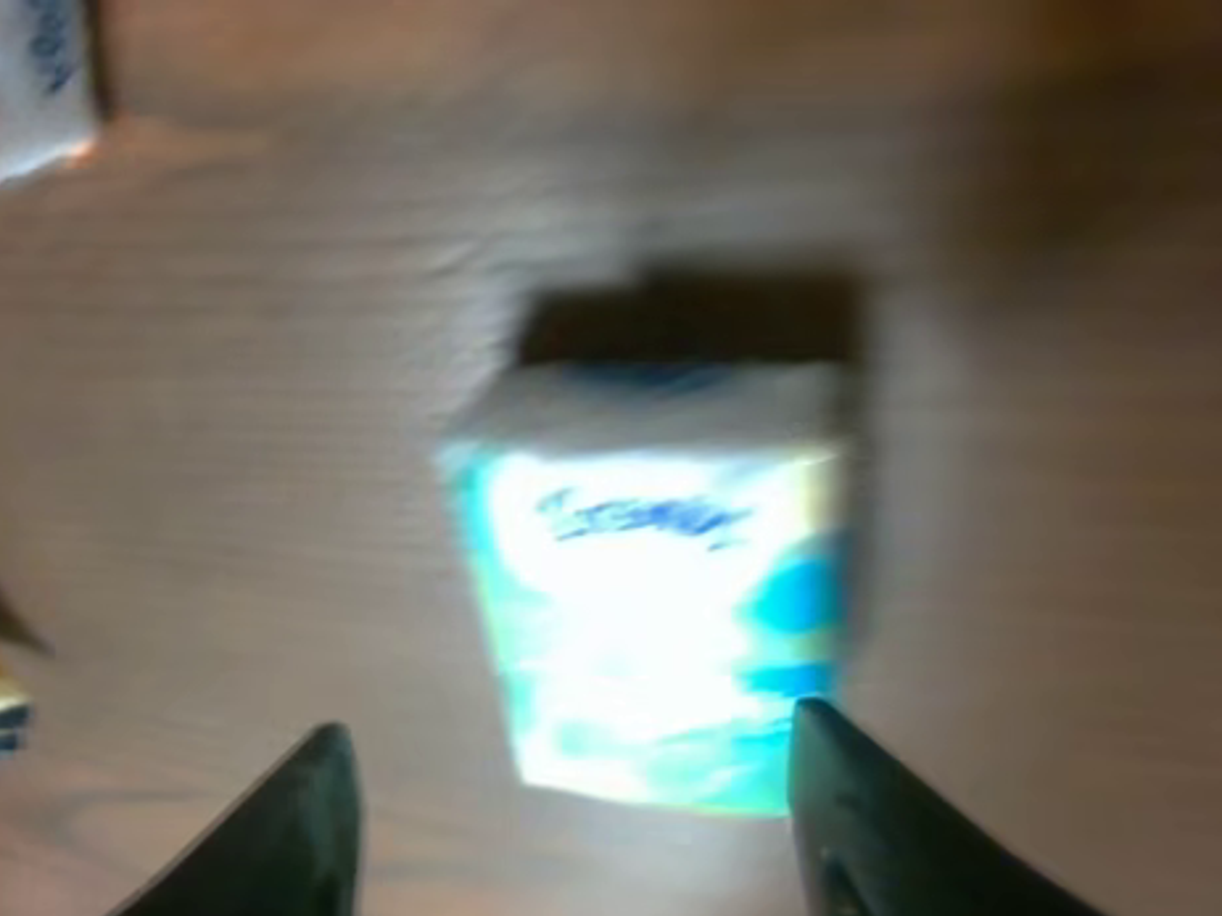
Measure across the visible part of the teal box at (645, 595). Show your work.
Real size ≈ 6.8 cm
Endpoints: (643, 364), (647, 802)
Size in pixels = sqrt((647 - 643)^2 + (802 - 364)^2) = 438 px
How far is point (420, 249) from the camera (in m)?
0.129
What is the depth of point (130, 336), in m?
0.154
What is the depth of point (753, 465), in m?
0.102
